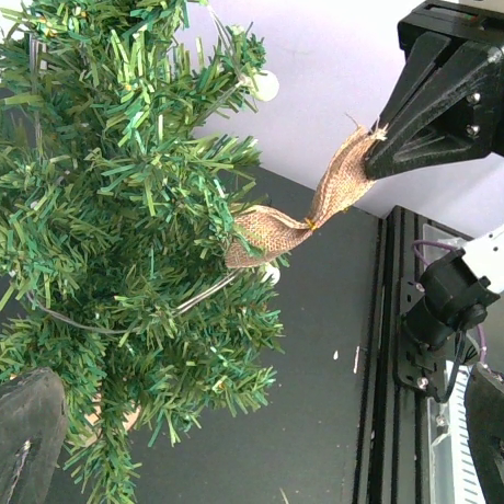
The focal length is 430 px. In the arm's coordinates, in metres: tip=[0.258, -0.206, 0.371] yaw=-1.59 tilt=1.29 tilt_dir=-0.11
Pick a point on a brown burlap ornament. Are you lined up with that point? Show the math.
Brown burlap ornament: pixel (268, 230)
Going straight down, the gripper lands: below the picture
Offset right in the picture ≈ 0.018 m
Offset up in the picture ≈ 0.126 m
Picture right, in the arm's axes = (cos(yaw), sin(yaw)) = (cos(-1.59), sin(-1.59)) = (-0.019, -1.000)
Picture up, in the arm's axes = (-sin(yaw), cos(yaw)) = (1.000, -0.019)
Move = offset right × picture right + offset up × picture up = 0.018 × (-0.019, -1.000) + 0.126 × (1.000, -0.019) = (0.126, -0.020) m
Target = tip + move = (0.258, -0.206) + (0.126, -0.020) = (0.384, -0.226) m
Length of the move = √(0.126² + (-0.020)²) = 0.128 m
Lined up (within 0.02 m)? 0.128 ≥ 0.02, so no
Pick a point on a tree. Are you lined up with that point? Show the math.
Tree: pixel (101, 205)
Going straight down, the gripper lands: below the picture
Offset right in the picture ≈ -0.068 m
Offset up in the picture ≈ 0.119 m
Picture right, in the arm's axes = (cos(yaw), sin(yaw)) = (cos(-1.59), sin(-1.59)) = (-0.019, -1.000)
Picture up, in the arm's axes = (-sin(yaw), cos(yaw)) = (1.000, -0.019)
Move = offset right × picture right + offset up × picture up = -0.068 × (-0.019, -1.000) + 0.119 × (1.000, -0.019) = (0.120, 0.066) m
Target = tip + move = (0.258, -0.206) + (0.120, 0.066) = (0.378, -0.140) m
Length of the move = √(0.120² + 0.066²) = 0.137 m
Lined up (within 0.02 m)? 0.137 ≥ 0.02, so no
